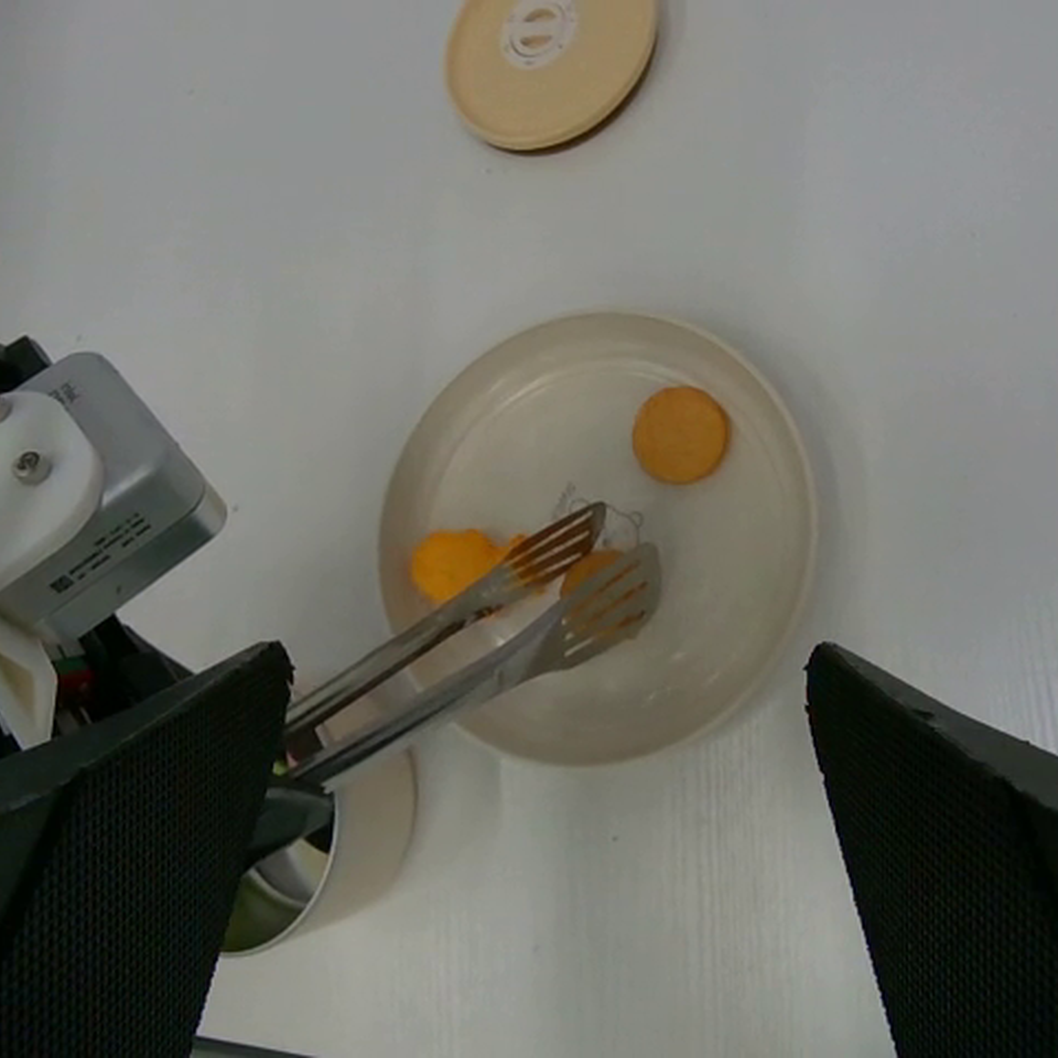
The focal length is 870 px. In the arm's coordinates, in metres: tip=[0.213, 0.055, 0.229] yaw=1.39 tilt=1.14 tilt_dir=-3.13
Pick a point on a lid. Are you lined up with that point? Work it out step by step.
Lid: pixel (549, 62)
Going straight down, the gripper lands at: (748, 699)
Gap right in the image ≈ -0.084 m
Gap up in the image ≈ 0.315 m
Image right, in the arm's axes = (cos(yaw), sin(yaw)) = (cos(1.39), sin(1.39)) = (0.180, 0.984)
Image up, in the arm's axes = (-sin(yaw), cos(yaw)) = (-0.984, 0.180)
Move = gap right × image right + gap up × image up = -0.084 × (0.180, 0.984) + 0.315 × (-0.984, 0.180) = (-0.325, -0.026) m
New position = tip + move = (0.213, 0.055) + (-0.325, -0.026) = (-0.112, 0.029) m
Distance to move = √((-0.325)² + (-0.026)²) = 0.326 m
Lined up (within 0.02 m)? 0.326 ≥ 0.02, so no
